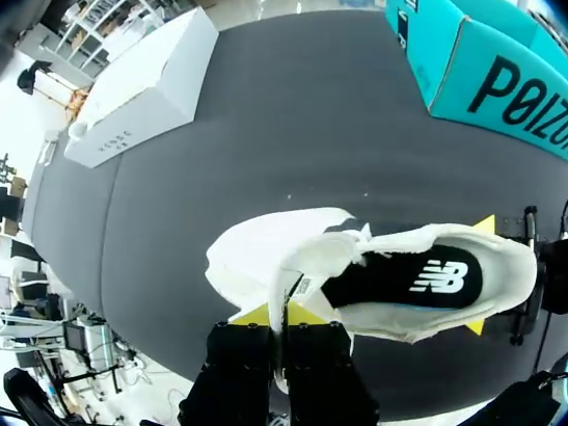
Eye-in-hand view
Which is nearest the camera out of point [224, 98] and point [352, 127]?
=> Point [352, 127]
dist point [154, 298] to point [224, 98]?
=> 33.0 centimetres
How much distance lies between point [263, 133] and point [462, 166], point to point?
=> 26.0 centimetres
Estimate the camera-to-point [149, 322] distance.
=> 26.4 centimetres
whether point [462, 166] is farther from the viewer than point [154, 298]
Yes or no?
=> No
